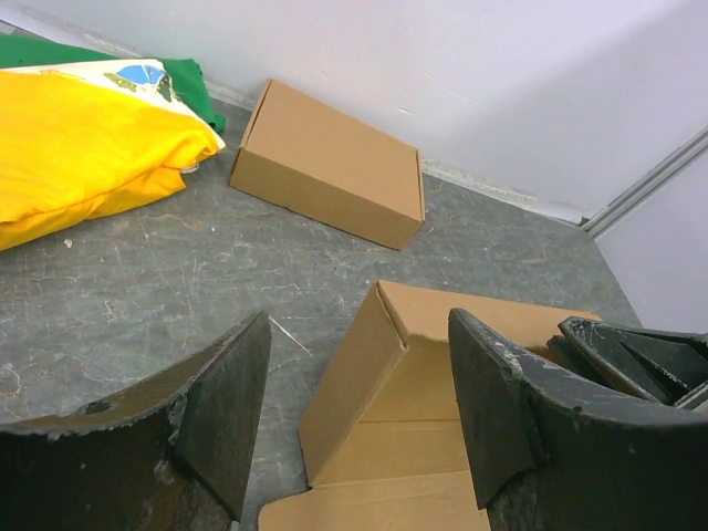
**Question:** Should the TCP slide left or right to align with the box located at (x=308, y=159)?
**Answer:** Left

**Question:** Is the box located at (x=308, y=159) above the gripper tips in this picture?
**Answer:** Yes

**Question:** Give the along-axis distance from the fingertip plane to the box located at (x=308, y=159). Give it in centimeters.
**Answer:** ~38.4 cm

